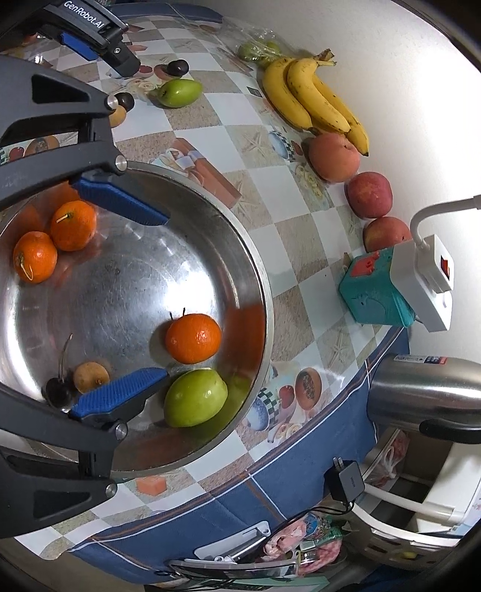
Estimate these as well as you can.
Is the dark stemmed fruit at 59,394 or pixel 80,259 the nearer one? The dark stemmed fruit at 59,394
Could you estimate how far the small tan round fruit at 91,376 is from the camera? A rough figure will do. 0.13 m
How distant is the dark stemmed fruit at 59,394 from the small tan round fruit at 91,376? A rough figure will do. 0.03 m
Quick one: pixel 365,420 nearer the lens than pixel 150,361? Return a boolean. False
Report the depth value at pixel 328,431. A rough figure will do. 0.24 m
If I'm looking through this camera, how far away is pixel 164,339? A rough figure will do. 0.16 m
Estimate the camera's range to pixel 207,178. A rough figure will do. 0.20 m
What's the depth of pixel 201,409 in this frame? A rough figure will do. 0.14 m
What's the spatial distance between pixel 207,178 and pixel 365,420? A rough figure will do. 0.41 m
